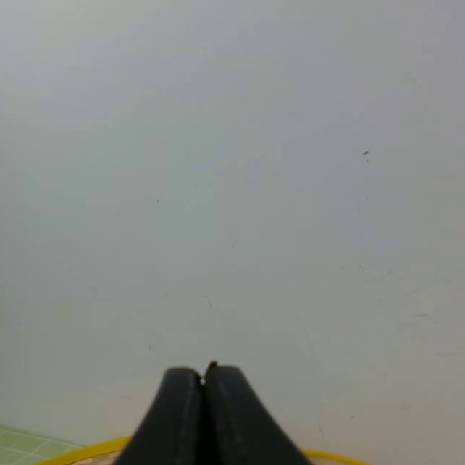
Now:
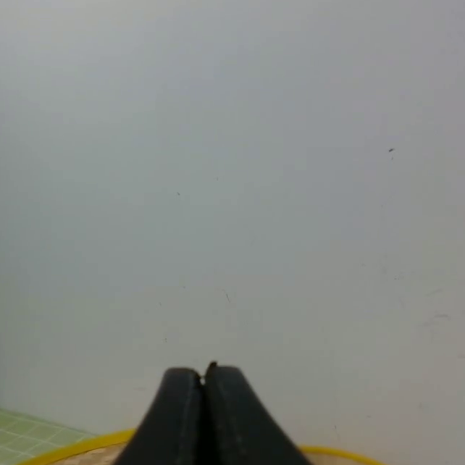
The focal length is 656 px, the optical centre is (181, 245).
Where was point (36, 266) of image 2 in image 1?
[18, 277]
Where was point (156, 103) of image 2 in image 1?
[133, 111]
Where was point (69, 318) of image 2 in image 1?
[52, 328]
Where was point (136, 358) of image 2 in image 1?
[121, 366]
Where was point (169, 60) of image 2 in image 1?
[144, 68]
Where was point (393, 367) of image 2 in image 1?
[375, 368]
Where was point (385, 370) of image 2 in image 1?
[368, 371]
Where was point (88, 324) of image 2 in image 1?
[71, 333]
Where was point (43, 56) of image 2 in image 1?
[19, 67]
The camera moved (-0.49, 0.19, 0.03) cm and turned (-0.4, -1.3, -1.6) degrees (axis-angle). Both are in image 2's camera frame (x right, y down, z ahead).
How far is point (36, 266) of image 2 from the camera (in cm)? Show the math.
Match in image 1: (18, 277)
Lens distortion: small
With the camera's turn undone = (18, 277) rotated by (0.4, 1.3, 1.6) degrees = (33, 268)
Parallax in x = 33 - 36 = -3 px, too small to triangulate
Depth by eye ≈ 100.9 cm
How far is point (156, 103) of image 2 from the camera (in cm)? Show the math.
Match in image 1: (133, 111)
Lens distortion: small
With the camera's turn undone = (133, 111) rotated by (0.4, 1.3, 1.6) degrees = (152, 105)
Parallax in x = 152 - 156 = -4 px, too small to triangulate
Depth by eye ≈ 81.1 cm
